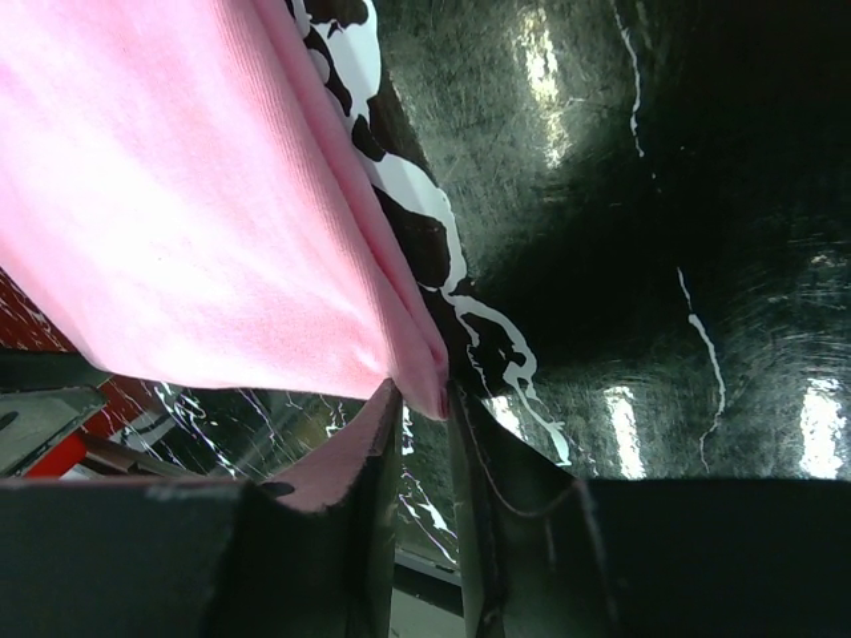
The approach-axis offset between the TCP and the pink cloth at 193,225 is 1.6 inches.
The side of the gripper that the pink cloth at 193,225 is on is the left.
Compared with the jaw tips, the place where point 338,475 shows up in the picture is lower.
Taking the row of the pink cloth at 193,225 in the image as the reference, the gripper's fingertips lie below it.
